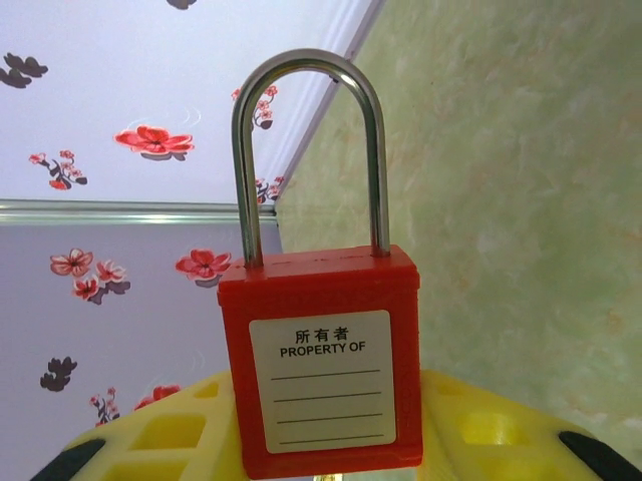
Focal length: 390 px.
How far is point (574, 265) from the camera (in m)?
0.252
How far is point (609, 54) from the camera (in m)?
0.230
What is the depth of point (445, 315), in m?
0.363
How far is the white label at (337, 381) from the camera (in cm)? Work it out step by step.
True size ≈ 2.6 cm
Edge pixels: (259, 387), (392, 377)
Size in the image = √((392 - 259)² + (387 - 377)²) = 133 px
Depth = focal length × true size / size in the image = 390 × 2.6 / 133 = 7.6 cm
